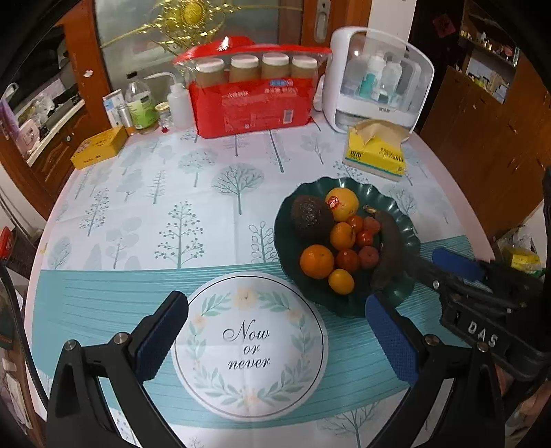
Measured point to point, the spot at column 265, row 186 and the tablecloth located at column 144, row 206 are two hundred twenty-six millimetres apart.
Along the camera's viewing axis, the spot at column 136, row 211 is three hundred twenty-eight millimetres out.
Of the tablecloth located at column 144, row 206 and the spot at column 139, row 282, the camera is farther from the tablecloth located at column 144, row 206.
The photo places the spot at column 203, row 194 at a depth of three hundred fifty-one millimetres.
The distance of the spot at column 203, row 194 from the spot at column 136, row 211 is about one hundred thirty-three millimetres.
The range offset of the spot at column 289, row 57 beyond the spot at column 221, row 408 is one hundred thirty-nine millimetres.
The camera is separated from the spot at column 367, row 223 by two hundred ninety-four millimetres.
